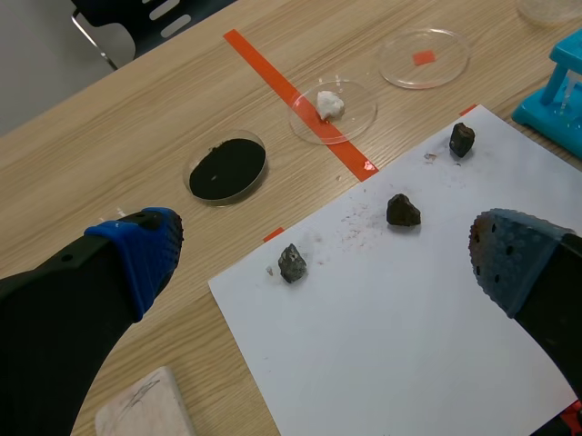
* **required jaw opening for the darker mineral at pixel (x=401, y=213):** 1.0 inches
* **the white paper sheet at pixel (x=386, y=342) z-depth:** 9.9 inches
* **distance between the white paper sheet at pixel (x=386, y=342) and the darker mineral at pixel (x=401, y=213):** 3.9 inches
